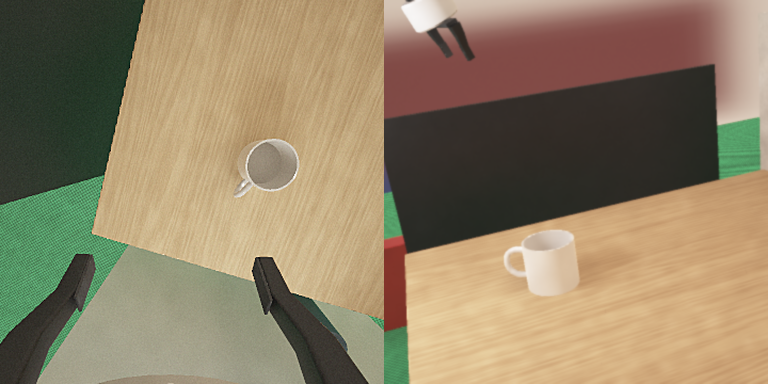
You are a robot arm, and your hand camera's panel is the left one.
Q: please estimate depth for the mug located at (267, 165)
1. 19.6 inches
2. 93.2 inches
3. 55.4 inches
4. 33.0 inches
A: 1
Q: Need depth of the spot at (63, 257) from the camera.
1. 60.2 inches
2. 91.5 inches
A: 1
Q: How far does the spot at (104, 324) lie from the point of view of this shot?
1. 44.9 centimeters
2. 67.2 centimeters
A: 2
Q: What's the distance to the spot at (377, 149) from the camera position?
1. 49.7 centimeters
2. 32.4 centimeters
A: 1
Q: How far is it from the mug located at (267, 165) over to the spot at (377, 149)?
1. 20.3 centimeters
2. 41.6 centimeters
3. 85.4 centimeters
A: 1
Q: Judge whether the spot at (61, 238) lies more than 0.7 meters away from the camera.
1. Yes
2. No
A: 1
